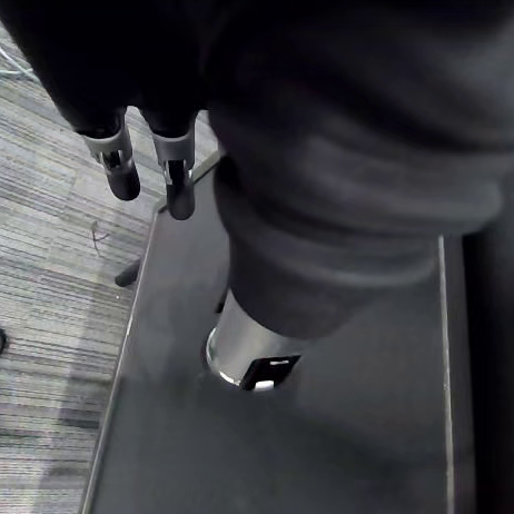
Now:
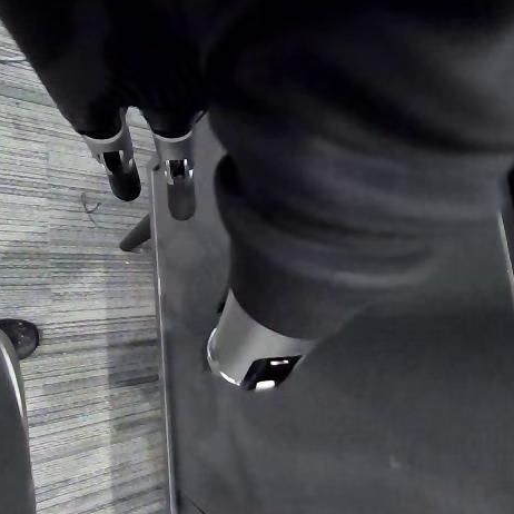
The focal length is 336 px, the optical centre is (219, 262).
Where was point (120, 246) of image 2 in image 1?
[116, 279]
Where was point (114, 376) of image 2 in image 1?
[66, 412]
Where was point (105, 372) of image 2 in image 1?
[58, 404]
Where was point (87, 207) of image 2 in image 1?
[95, 235]
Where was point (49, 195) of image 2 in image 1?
[63, 215]
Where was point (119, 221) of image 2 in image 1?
[122, 256]
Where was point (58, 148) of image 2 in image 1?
[86, 177]
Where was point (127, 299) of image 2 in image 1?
[105, 334]
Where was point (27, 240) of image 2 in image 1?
[26, 252]
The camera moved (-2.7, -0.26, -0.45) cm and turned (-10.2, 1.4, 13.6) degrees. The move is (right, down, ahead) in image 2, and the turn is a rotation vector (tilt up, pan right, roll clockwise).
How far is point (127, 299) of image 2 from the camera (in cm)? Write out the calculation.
Match in image 1: (105, 334)
Lens distortion: small
Without the rotation = (105, 334) rotated by (10.2, -1.4, -13.6) degrees = (112, 299)
Disparity in x = 112 - 127 = -15 px
Pixels from centre = 112 - 219 = -107 px
Depth = (focal length * move right - pixels from centre * move ahead) / disparity = (336 * (-2.7) - (-107) * (-0.45)) / (-15) = (-907.2 - 48.15) / (-15) = -955.35 / (-15) = 63.7 cm
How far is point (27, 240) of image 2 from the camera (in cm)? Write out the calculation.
Match in image 1: (26, 252)
Lens distortion: small
Without the rotation = (26, 252) rotated by (10.2, -1.4, -13.6) degrees = (9, 240)
Disparity in x = 9 - 27 = -18 px
Pixels from centre = 9 - 219 = -210 px
Depth = (focal length * move right - pixels from centre * move ahead) / disparity = (336 * (-2.7) - (-210) * (-0.45)) / (-18) = (-907.2 - 94.5) / (-18) = -1001.7 / (-18) = 55.7 cm
